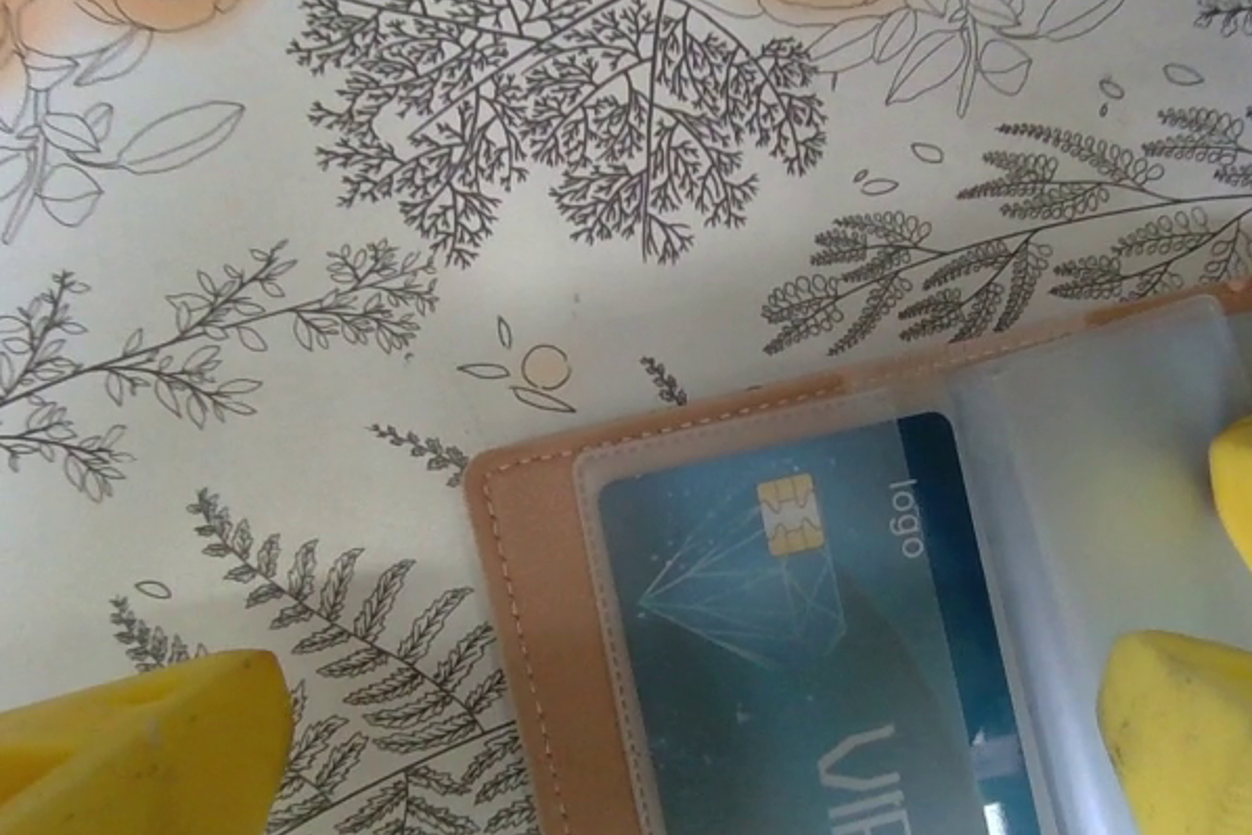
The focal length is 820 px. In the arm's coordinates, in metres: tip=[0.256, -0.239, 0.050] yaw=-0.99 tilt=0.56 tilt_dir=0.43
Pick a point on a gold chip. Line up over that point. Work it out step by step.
Gold chip: at (788, 515)
Going straight down, the gripper lands at: (672, 632)
Offset right in the picture ≈ 0.017 m
Offset up in the picture ≈ 0.017 m
Picture right, in the arm's axes = (cos(yaw), sin(yaw)) = (cos(-0.99), sin(-0.99)) = (0.549, -0.836)
Picture up, in the arm's axes = (-sin(yaw), cos(yaw)) = (0.836, 0.549)
Move = offset right * picture right + offset up * picture up = 0.017 * (0.549, -0.836) + 0.017 * (0.836, 0.549) = (0.024, -0.005) m
New position = tip + move = (0.256, -0.239) + (0.024, -0.005) = (0.280, -0.244) m
Length of the move = sqrt(0.024^2 + (-0.005)^2) = 0.025 m
Lined up before the move (within 0.02 m)? 0.025 >= 0.02, so no
